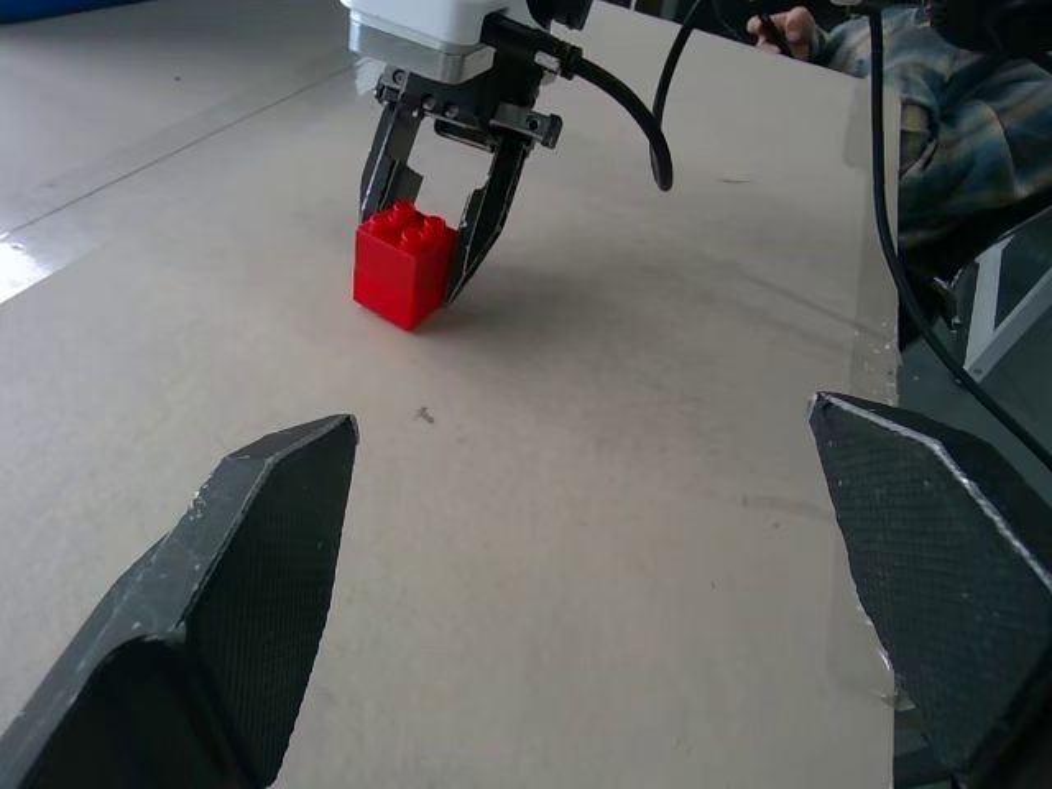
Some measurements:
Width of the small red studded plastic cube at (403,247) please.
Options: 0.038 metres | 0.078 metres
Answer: 0.038 metres
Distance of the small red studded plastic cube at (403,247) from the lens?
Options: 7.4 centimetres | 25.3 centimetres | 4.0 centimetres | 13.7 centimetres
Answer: 25.3 centimetres
